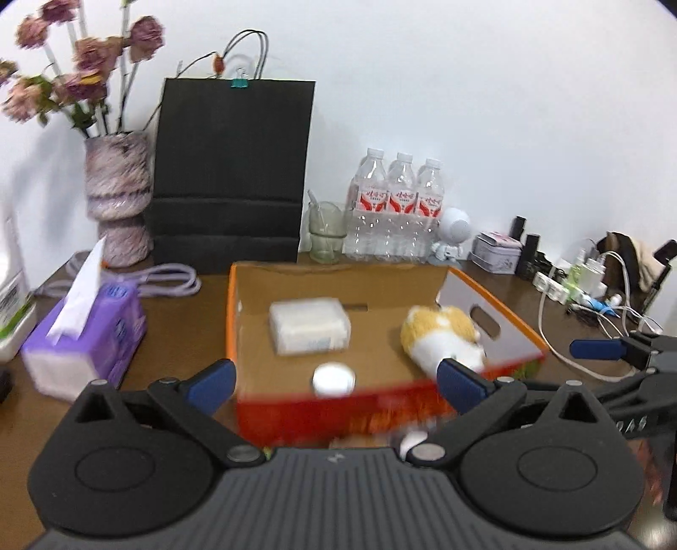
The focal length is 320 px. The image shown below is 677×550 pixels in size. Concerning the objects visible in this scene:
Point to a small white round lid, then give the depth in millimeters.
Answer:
(333, 379), 303 millimeters

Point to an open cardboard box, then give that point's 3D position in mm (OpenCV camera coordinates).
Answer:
(339, 275), at (2, -11, 434)

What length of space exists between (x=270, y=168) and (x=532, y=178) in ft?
2.193

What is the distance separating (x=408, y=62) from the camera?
1.699 feet

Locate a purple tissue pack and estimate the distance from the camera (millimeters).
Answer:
(85, 334), 213 millimeters

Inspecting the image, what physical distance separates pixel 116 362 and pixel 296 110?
427 millimetres

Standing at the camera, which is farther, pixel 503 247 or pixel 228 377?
pixel 503 247

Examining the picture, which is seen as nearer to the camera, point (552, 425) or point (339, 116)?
point (552, 425)

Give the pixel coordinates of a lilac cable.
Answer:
[169,281]

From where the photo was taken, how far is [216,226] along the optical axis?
1.598 ft

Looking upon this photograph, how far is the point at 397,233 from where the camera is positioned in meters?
0.645

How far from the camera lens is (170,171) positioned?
0.429 metres

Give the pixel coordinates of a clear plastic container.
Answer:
(309, 325)

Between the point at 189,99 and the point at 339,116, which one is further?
the point at 339,116

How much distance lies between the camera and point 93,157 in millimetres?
375

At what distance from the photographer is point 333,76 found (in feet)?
1.680

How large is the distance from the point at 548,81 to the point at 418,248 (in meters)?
0.600

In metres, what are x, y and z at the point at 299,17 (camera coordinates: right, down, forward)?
(-0.072, -0.504, 0.440)

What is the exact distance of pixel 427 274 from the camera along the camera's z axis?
18.74 inches

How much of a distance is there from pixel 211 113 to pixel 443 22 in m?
0.520

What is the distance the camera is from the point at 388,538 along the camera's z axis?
3.7 centimetres

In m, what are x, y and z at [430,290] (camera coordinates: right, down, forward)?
(0.149, 0.011, 0.493)

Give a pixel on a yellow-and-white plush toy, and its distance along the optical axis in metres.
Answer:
(444, 339), 0.326 metres
